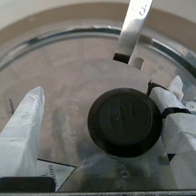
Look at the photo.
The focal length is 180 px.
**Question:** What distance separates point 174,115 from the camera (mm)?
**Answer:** The depth is 95 mm.

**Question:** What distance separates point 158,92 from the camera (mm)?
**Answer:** The depth is 114 mm.

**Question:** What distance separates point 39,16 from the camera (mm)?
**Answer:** The depth is 176 mm.

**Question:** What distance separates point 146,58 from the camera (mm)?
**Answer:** The depth is 155 mm.

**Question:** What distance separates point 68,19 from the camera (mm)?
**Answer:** The depth is 176 mm.

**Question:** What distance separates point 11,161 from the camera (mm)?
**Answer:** The depth is 65 mm.

